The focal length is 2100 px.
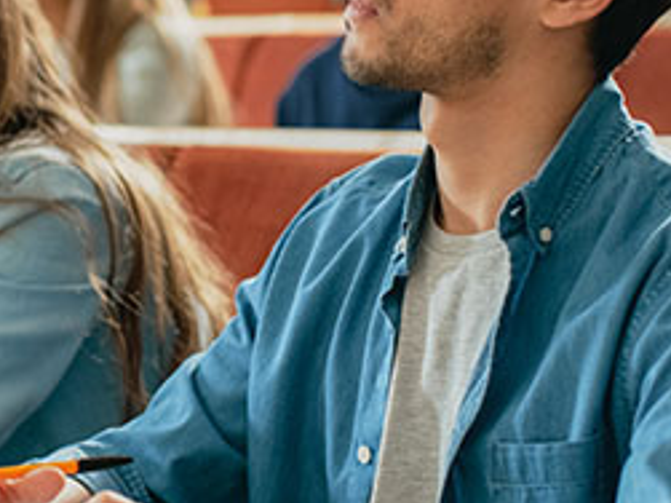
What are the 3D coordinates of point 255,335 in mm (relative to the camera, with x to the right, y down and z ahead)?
(-60, 63, 1561)

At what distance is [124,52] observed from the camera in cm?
344

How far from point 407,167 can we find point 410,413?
24 cm

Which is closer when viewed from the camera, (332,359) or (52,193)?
(332,359)

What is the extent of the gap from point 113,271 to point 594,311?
684 mm

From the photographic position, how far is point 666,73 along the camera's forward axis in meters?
2.78

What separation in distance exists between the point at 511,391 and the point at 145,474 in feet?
0.99

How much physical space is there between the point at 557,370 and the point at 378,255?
22 centimetres

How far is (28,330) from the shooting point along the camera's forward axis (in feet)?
5.93

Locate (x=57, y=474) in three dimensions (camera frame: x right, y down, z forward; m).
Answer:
(-0.19, 0.15, 1.44)

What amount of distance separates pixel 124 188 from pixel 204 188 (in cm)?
20

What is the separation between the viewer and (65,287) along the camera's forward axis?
72.5 inches

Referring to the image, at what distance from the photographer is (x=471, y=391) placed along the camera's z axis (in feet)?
4.49

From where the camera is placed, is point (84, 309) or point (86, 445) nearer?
point (86, 445)

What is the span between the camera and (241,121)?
141 inches

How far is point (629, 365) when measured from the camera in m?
1.30

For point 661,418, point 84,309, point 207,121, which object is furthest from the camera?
point 207,121

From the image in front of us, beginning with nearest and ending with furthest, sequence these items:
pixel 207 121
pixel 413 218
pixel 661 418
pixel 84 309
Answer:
pixel 661 418, pixel 413 218, pixel 84 309, pixel 207 121

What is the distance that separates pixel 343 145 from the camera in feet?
6.70

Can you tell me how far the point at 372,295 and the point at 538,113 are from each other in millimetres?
177

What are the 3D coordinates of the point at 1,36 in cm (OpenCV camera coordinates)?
(-32, -21, 200)

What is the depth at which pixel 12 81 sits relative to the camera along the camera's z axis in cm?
201

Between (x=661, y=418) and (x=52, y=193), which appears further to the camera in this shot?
(x=52, y=193)
